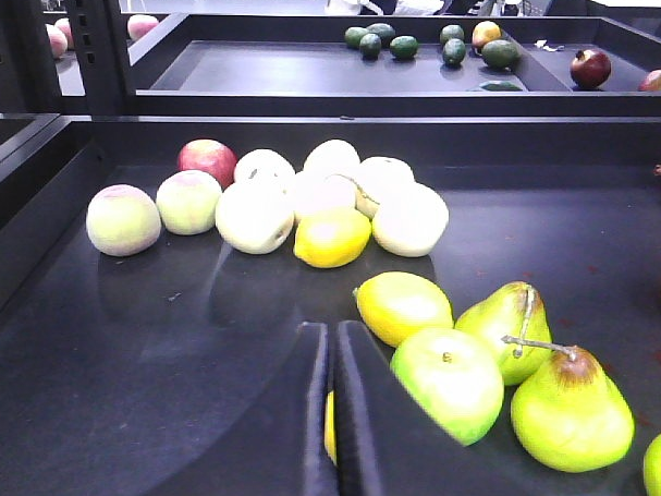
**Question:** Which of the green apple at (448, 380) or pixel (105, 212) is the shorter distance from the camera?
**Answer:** The green apple at (448, 380).

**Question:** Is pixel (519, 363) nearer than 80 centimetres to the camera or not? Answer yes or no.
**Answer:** Yes.

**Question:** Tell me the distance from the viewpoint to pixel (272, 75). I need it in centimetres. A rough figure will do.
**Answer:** 122 centimetres.

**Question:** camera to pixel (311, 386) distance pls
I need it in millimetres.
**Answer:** 89 millimetres.

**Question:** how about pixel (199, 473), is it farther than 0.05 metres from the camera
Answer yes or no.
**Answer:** Yes.

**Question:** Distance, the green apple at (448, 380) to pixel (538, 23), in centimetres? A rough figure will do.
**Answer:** 143 centimetres.

